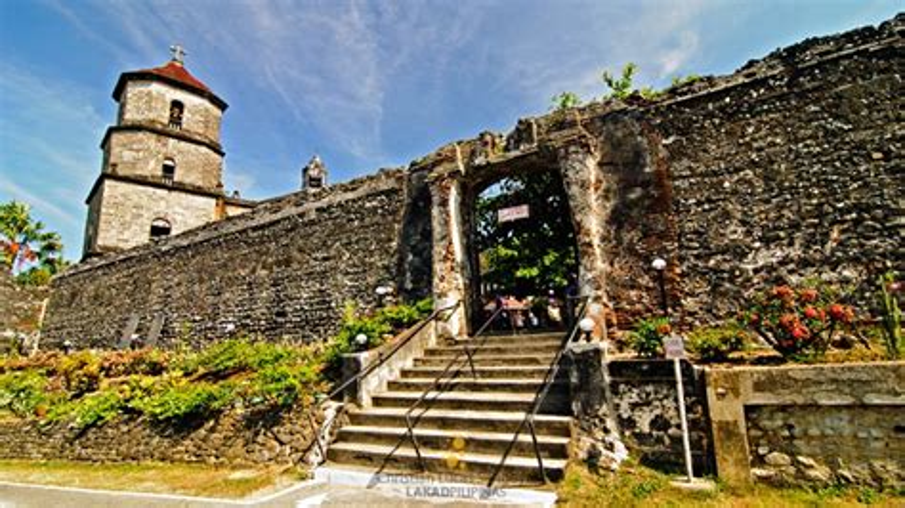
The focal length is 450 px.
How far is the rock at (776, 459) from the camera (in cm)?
443.9
